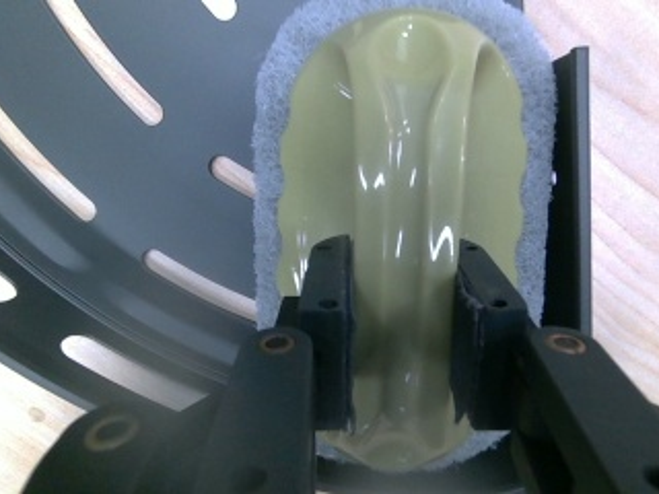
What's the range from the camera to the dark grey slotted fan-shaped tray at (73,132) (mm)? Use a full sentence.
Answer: From the lens, the dark grey slotted fan-shaped tray at (73,132) is about 152 mm away.
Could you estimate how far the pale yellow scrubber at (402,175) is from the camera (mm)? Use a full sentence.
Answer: From the viewpoint of this photo, the pale yellow scrubber at (402,175) is 84 mm away.
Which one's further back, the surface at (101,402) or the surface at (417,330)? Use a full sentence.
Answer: Between the surface at (101,402) and the surface at (417,330), the one lying at greater depth is the surface at (101,402).
